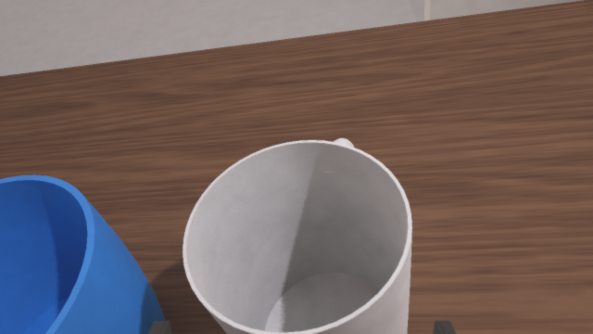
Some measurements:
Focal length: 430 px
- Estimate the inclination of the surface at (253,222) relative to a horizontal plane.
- 89°
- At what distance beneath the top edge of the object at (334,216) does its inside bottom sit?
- 0.119 meters
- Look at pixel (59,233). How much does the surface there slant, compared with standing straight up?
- 4°
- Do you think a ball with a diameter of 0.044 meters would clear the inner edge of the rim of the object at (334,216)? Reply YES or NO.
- YES
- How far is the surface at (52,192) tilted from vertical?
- 0°
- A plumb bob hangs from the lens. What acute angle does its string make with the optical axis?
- 44°
